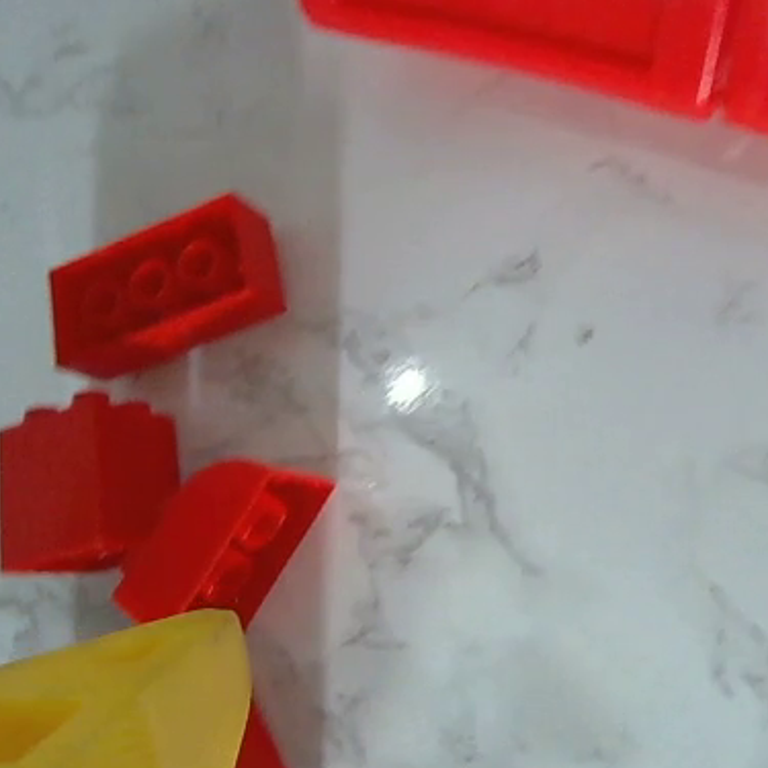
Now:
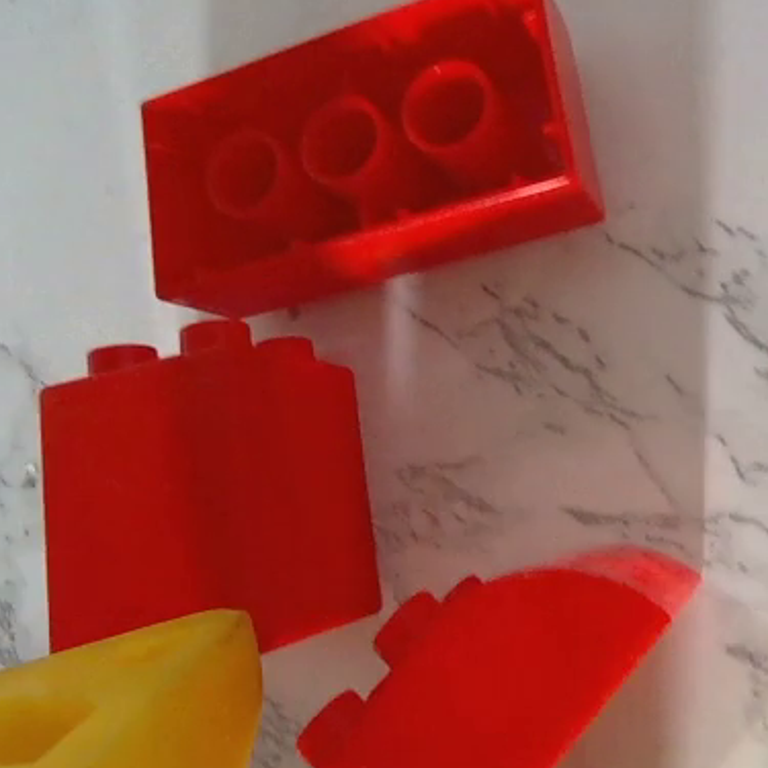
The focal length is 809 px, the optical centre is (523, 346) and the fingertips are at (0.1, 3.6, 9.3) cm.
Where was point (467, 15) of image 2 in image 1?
[204, 218]
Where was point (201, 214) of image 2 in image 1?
[79, 322]
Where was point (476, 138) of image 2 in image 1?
[212, 274]
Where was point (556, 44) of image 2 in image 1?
[245, 229]
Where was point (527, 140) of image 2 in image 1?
[234, 273]
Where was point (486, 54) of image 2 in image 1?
[213, 236]
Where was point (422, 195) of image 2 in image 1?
[187, 304]
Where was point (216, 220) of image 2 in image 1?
[86, 324]
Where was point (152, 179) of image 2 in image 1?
[54, 308]
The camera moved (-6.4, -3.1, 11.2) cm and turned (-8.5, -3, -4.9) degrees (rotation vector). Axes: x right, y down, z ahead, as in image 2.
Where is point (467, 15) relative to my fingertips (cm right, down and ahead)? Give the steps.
Same point in image 1: (204, 218)
Lens distortion: small
Without the rotation = (204, 218) rotated by (8.5, 3, 4.9) degrees = (258, 69)
Parallax in x = 258 - 467 = -209 px
Pixels from centre = 258 - 523 = -265 px
Depth = (focal length × move right - pixels from centre × move ahead) / parallax = (809 × (-6.4) - (-265) × 11.2) / (-209) = (-5177.6 - (-2968)) / (-209) = -2209.6 / (-209) = 10.6 cm
Right of the camera = (x - centre x) × depth / focal length = (467 - 523) × 10.6 / 809 = -0.7 cm
Down from the camera = (y - centre y) × depth / focal length = (15 - 346) × 10.6 / 809 = -4.3 cm
From the fingertips = (right, down, depth) - fingertips = (-0.7, -4.3, 10.6) - (0.1, 3.6, 9.3) = (-0.8, -7.9, 1.3) cm
Between the fingers? no
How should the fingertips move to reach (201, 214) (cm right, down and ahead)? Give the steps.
Same point in image 1: (79, 322)
Lens distortion: small
Without the rotation = (79, 322) rotated by (8.5, 3, 4.9) degrees = (134, 167)
Parallax in x = 134 - 201 = -67 px
Pixels from centre = 134 - 523 = -389 px
Depth = (focal length × move right - pixels from centre × move ahead) / parallax = (809 × (-6.4) - (-389) × 11.2) / (-67) = (-5177.6 - (-4356.8)) / (-67) = -820.8 / (-67) = 12.3 cm
Right of the camera = (x - centre x) × depth / focal length = (201 - 523) × 12.3 / 809 = -4.9 cm
Down from the camera = (y - centre y) × depth / focal length = (214 - 346) × 12.3 / 809 = -2.0 cm
From the fingertips = (right, down, depth) - fingertips = (-4.9, -2.0, 12.3) - (0.1, 3.6, 9.3) = (-5.0, -5.6, 3.0) cm
Between the fingers? no
